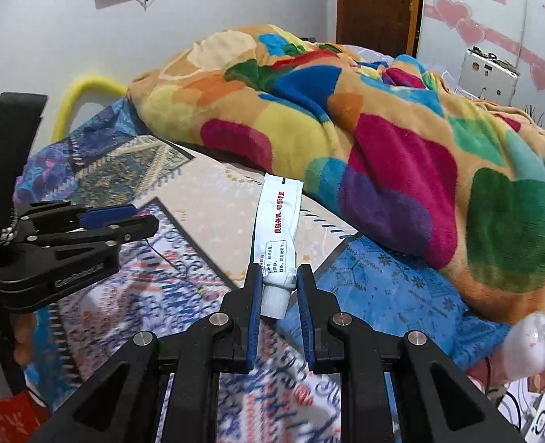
Pixel (452,352) is at a depth of fifteen centimetres.
Along the camera's viewing axis, pixel (366,161) is twenty-six centimetres out.
The depth at pixel (224,142) is thirty-four centimetres.
Of pixel (200,256) and pixel (245,41), the camera is closer to pixel (200,256).
From where the picture was taken, pixel (173,171) is about thirty centimetres away.
In the real scene, pixel (452,352) and pixel (428,310) are separated by six centimetres, point to point.
Looking through the camera, pixel (428,310) is about sixteen centimetres away.
